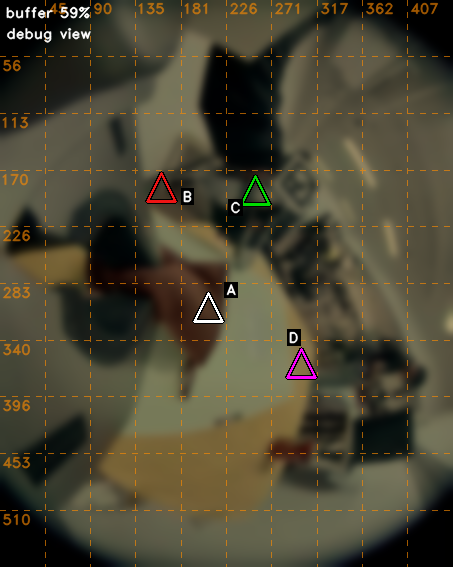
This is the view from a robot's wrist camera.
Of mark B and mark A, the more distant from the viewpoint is mark B.
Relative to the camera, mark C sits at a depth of 15.2 cm.
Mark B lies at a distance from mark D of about 192.8 cm.
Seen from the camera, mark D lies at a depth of 36.1 cm.
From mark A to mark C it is 15.4 cm.
